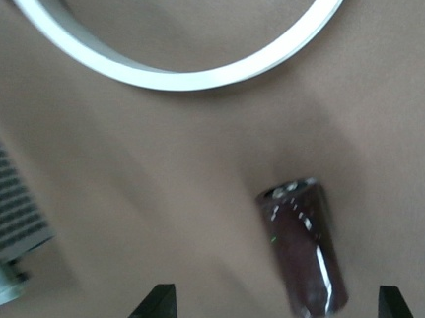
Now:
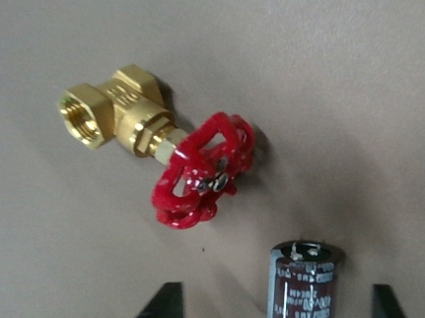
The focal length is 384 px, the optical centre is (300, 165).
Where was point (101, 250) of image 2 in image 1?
out of view
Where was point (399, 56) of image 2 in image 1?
out of view
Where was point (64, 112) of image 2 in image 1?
out of view
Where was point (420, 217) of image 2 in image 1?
out of view
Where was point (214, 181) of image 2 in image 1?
out of view
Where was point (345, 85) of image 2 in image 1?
out of view
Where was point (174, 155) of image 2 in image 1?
out of view
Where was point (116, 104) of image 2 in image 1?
out of view
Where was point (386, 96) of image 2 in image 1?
out of view
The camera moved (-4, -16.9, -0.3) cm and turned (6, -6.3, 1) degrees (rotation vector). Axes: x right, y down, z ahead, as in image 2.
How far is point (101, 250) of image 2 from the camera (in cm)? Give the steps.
Match in image 1: out of view, so can't triangulate
Depth ≈ 19.8 cm
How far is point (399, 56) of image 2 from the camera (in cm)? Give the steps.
Match in image 1: out of view, so can't triangulate
Depth ≈ 15.8 cm
